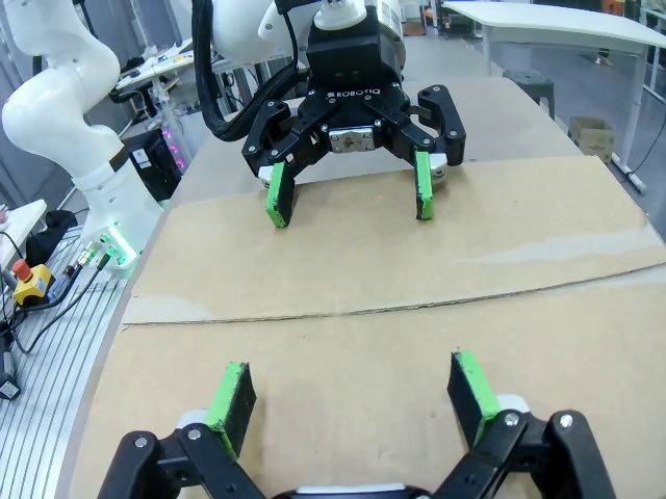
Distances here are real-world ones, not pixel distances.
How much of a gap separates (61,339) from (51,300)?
0.12m

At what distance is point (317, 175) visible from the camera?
50.9cm

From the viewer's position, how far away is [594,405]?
0.18 meters

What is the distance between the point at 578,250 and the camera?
26.7 cm

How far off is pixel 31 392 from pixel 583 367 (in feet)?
2.40

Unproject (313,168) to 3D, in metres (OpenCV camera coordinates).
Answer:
(-0.019, -0.130, 0.525)

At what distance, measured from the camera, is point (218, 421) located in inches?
4.91

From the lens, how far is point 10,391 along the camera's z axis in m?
0.46

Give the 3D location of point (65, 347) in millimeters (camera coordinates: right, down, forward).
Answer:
(-449, 148, 529)

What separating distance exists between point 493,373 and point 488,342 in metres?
0.02

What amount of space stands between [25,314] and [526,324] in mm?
862

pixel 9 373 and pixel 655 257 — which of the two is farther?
pixel 9 373

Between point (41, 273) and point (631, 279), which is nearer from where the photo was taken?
point (631, 279)

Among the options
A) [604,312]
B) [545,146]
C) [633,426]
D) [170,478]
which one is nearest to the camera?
[170,478]

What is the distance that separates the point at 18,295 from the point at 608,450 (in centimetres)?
90.8

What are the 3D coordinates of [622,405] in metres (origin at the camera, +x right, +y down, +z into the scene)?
(0.187, 0.092, 0.175)

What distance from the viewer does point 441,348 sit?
0.24m

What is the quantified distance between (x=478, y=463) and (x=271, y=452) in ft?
0.54

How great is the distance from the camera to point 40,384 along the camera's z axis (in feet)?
1.58

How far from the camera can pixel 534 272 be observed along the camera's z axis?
0.26 metres

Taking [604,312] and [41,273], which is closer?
[604,312]

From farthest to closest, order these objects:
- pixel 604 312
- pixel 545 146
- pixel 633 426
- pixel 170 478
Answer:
1. pixel 545 146
2. pixel 604 312
3. pixel 633 426
4. pixel 170 478

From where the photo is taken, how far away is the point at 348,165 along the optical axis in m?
0.50
